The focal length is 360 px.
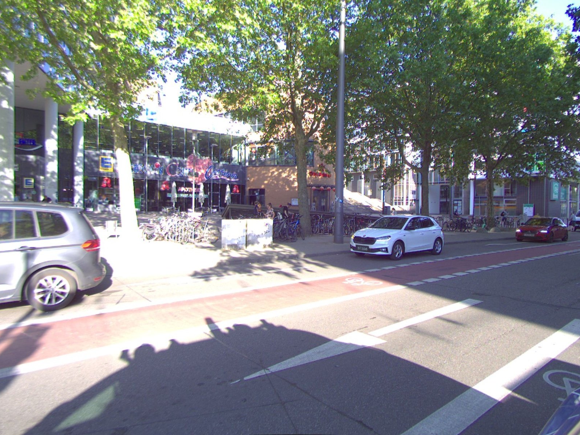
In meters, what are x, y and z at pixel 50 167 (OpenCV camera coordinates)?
(-18.22, -3.65, 27.53)

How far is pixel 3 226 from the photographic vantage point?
5267 mm

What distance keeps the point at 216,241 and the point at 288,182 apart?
31122 millimetres

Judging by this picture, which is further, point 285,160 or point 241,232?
point 285,160

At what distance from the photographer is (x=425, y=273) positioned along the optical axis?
887 cm

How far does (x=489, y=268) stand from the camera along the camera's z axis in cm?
967

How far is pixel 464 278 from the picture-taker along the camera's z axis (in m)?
8.19

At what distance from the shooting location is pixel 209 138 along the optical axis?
49.6m

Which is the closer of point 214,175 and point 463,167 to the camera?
point 463,167

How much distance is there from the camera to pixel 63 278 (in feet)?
19.1

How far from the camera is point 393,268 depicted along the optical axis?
962 centimetres

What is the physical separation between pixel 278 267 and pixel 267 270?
0.74 m

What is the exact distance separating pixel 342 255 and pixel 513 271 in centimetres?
508

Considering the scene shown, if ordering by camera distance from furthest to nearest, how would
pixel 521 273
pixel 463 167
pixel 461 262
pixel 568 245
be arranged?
pixel 463 167 → pixel 568 245 → pixel 461 262 → pixel 521 273

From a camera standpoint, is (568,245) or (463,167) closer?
(568,245)

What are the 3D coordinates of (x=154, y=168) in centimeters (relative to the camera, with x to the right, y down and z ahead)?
(-1495, -525, 4005)

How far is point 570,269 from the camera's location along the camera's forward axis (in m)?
9.45

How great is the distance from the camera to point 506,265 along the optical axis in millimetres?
10109

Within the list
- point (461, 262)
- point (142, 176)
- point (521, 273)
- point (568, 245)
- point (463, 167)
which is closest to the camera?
point (521, 273)

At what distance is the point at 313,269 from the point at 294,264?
0.94 m

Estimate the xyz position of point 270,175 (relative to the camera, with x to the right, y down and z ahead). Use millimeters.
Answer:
(-2388, -5130, 45599)

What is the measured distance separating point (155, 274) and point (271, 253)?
4.00 metres

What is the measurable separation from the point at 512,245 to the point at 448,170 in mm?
25535
